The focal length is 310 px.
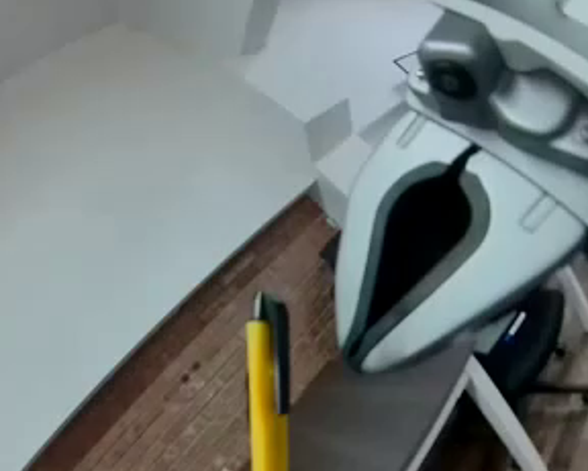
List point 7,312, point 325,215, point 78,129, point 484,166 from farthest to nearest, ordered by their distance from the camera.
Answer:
point 325,215 > point 78,129 > point 7,312 > point 484,166

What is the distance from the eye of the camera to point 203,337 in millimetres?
1241

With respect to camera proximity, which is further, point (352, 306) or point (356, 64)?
point (356, 64)

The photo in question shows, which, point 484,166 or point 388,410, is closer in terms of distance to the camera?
point 484,166

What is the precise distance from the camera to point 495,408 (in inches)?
27.39

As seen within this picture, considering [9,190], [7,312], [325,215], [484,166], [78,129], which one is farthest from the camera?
[325,215]

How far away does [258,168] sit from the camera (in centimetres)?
154.5

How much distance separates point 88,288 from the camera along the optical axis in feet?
3.374

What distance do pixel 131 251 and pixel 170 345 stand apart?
428 mm

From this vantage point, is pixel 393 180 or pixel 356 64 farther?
pixel 356 64

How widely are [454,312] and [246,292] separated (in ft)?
4.428

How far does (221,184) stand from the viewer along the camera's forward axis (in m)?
1.429

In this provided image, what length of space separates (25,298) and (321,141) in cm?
151.5

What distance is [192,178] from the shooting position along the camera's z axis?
138.1cm

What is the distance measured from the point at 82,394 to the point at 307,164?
1484 mm

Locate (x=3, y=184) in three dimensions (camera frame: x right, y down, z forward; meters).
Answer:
(-1.193, -0.317, 1.028)

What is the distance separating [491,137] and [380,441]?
0.735 metres

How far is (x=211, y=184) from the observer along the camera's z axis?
140.8 cm

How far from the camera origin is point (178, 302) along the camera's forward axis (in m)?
1.148

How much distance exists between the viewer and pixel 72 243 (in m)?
1.069

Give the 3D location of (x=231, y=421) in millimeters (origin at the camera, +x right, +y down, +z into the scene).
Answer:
(-254, 770, 1109)

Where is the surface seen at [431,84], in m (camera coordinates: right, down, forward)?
(0.052, -0.059, 0.117)

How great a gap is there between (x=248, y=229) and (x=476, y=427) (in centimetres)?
144.8
